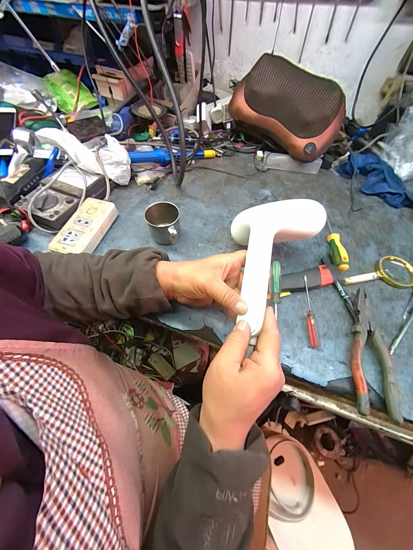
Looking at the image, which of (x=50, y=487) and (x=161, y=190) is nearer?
(x=50, y=487)

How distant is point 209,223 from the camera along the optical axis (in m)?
0.482

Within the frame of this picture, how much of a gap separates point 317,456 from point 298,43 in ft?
4.903

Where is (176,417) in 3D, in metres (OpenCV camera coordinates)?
(-0.053, 0.246, 0.359)

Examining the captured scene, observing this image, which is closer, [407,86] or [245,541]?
[245,541]

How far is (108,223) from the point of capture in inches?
17.78

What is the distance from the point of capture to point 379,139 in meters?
0.599

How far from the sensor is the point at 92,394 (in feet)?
0.766

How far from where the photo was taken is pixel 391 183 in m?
0.543

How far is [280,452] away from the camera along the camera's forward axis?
68.9cm

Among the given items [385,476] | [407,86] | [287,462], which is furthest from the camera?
[385,476]

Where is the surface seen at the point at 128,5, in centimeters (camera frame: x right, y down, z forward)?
(-17.1, -59.0, 45.5)

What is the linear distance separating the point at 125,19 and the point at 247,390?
2.476 ft

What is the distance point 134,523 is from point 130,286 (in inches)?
9.58

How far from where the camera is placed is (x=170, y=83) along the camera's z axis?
0.408 m

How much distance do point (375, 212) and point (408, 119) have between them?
0.241m

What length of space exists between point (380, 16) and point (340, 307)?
0.715m

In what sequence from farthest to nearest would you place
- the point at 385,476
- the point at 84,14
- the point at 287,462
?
1. the point at 385,476
2. the point at 287,462
3. the point at 84,14

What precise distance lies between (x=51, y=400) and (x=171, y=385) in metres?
0.269

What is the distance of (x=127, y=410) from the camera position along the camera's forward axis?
26.7 centimetres

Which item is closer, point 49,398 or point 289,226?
point 49,398

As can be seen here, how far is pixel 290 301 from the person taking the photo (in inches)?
15.03

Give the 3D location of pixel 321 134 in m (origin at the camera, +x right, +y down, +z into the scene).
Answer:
(0.282, -0.344, 0.509)
